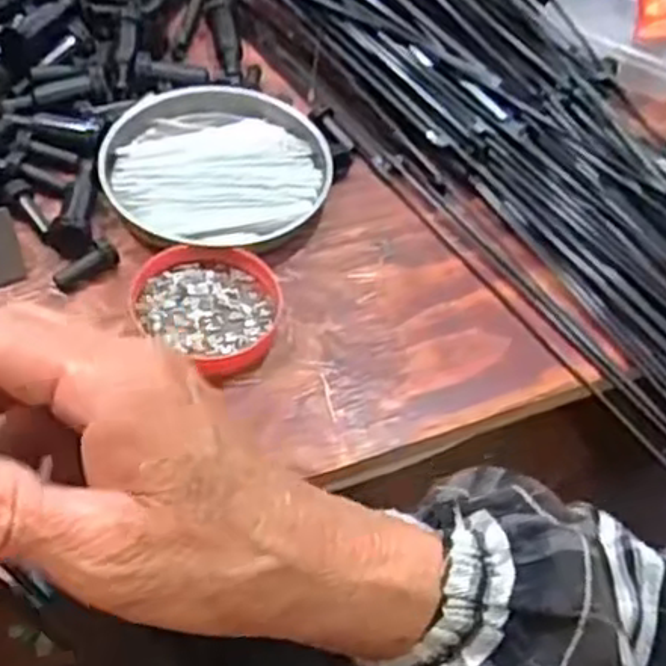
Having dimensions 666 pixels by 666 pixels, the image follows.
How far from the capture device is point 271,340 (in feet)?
1.650

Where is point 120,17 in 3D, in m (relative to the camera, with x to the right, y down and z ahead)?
(-0.144, -0.206, 0.652)

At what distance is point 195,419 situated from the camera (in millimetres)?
229

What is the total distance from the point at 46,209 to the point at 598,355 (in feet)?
1.074

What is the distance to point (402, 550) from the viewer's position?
0.254 m

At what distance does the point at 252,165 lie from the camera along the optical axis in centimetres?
58.3

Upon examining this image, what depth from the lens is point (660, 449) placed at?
0.492 metres

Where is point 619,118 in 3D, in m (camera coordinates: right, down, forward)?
(0.178, -0.128, 0.623)

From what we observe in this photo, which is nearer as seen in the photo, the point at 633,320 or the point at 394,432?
the point at 394,432

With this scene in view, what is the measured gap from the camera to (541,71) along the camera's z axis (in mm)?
636

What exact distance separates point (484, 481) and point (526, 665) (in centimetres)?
7.7

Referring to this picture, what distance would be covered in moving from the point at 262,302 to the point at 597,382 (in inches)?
7.38

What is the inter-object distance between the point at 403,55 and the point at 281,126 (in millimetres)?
92

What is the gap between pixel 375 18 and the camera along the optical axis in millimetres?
658

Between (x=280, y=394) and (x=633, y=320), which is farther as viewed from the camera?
(x=633, y=320)

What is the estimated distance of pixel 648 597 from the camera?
0.282 metres

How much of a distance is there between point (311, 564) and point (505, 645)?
0.062 meters

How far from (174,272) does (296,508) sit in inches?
12.28

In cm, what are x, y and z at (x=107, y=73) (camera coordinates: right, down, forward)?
(-14.4, -16.0, 60.9)

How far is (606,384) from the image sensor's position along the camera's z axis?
1.672ft
